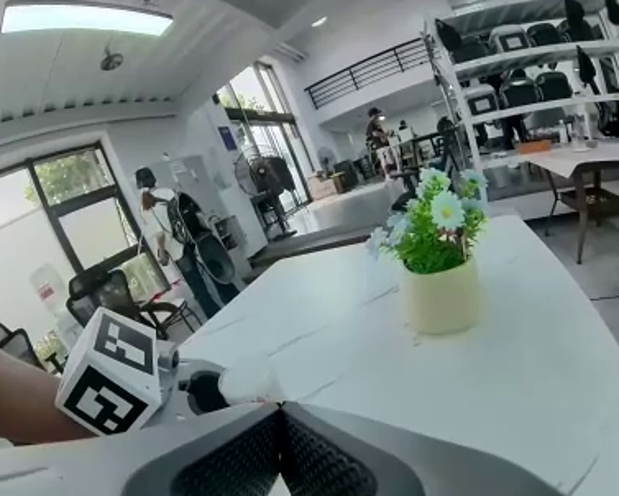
- Checking: how far is pixel (x=260, y=294) from my camera right now? In inches, please. Use a full sentence.
- The range from the camera to pixel (x=260, y=294) is 24.1 inches.
- Could you estimate how far pixel (x=109, y=112) is from the camera? In inches, please. Use a full sentence.
- From where the picture was taken, pixel (x=109, y=112) is about 91.2 inches away.
- Measure how far pixel (x=109, y=112) and pixel (x=122, y=404) are from each other. In inches, please. Use a full sentence.
- Pixel (x=122, y=404) lies at a distance from pixel (x=109, y=112) of about 143.4 inches.
